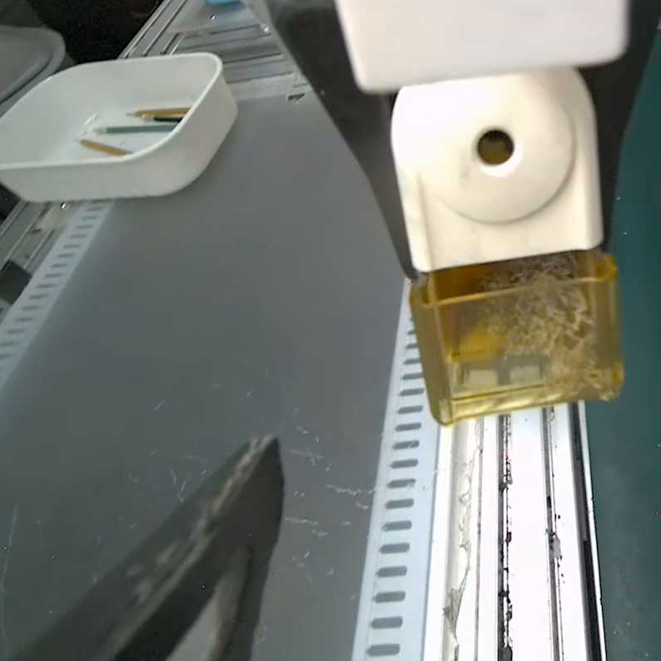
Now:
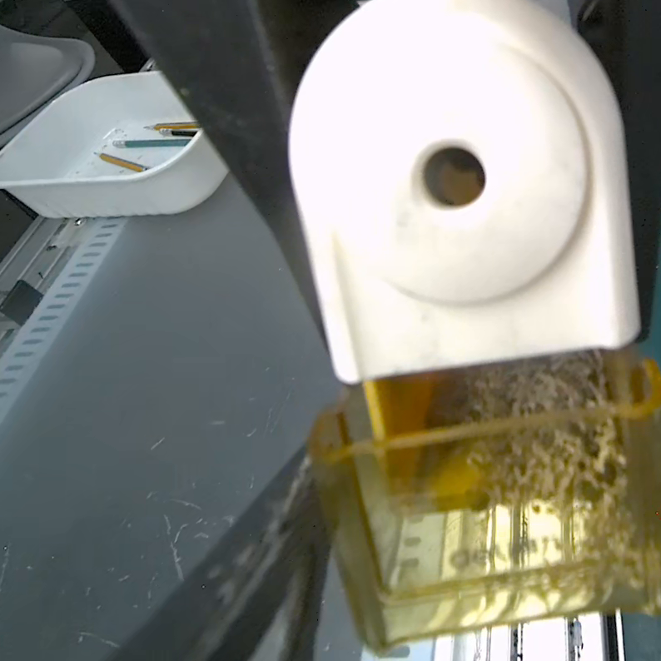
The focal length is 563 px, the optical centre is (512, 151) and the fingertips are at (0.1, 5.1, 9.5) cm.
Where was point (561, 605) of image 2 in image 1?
[545, 399]
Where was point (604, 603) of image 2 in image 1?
[574, 397]
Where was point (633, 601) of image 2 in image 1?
[595, 394]
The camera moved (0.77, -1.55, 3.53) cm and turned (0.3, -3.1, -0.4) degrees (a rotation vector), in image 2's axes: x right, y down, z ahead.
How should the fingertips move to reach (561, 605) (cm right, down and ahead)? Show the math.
Same point in image 1: (545, 399)
Lens distortion: small
Without the rotation = (545, 399) rotated by (-0.3, 3.1, 0.4) degrees = (574, 404)
Disparity in y = 404 - 605 = -201 px
Pixels from centre = 404 - 151 = 253 px
Depth = (focal length × move down - pixels from centre × move ahead) / disparity = (563 × (-1.55) - 253 × 3.53) / (-201) = (-872.65 - 893.09) / (-201) = -1765.74 / (-201) = 8.8 cm
Right of the camera ≈ 0.7 cm
Down from the camera ≈ 6.7 cm
From the fingertips = (right, down, depth) - fingertips = (0.7, 6.7, 8.8) - (0.1, 5.1, 9.5) = (0.6, 1.6, -0.7) cm
Between the fingers? maybe
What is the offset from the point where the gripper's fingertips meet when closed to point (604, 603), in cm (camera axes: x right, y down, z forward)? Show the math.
Same point in image 1: (574, 397)
Lens distortion: small
Without the rotation = (574, 397) rotated by (-0.3, 3.1, 0.4) degrees = (603, 403)
Disparity in y = 403 - 603 = -200 px
Pixels from centre = 403 - 151 = 252 px
Depth = (focal length × move down - pixels from centre × move ahead) / disparity = (563 × (-1.55) - 252 × 3.53) / (-200) = (-872.65 - 889.56) / (-200) = -1762.21 / (-200) = 8.8 cm
Right of the camera ≈ 1.4 cm
Down from the camera ≈ 6.6 cm
From the fingertips = (right, down, depth) - fingertips = (1.4, 6.6, 8.8) - (0.1, 5.1, 9.5) = (1.3, 1.5, -0.7) cm
Between the fingers? maybe
